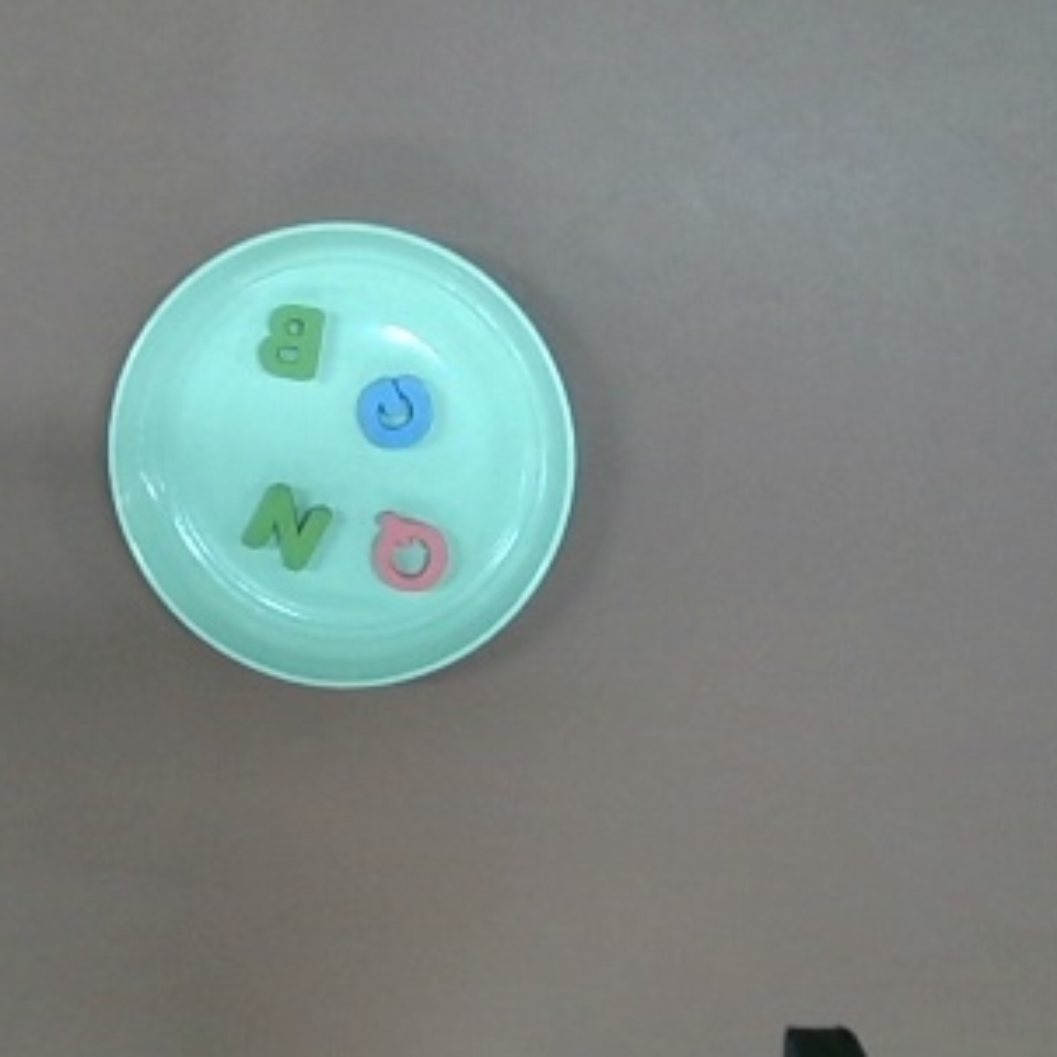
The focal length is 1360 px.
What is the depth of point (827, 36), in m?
0.558
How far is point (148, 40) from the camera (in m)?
0.567
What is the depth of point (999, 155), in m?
0.565
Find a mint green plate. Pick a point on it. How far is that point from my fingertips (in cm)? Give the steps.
Where the fingertips would meet: pixel (383, 1055), depth ≈ 16.4 cm
Mint green plate: pixel (337, 432), depth ≈ 59.4 cm
Forward = object depth - fingertip depth = 59.4 - 16.4 = 43.0 cm
Right of the fingertips ≈ -4.8 cm
Down from the fingertips ≈ -11.7 cm
Straight-line distance = sqrt(forward^2 + right^2 + down^2) = sqrt(43.0^2 + (-4.8)^2 + (-11.7)^2) = 44.8 cm
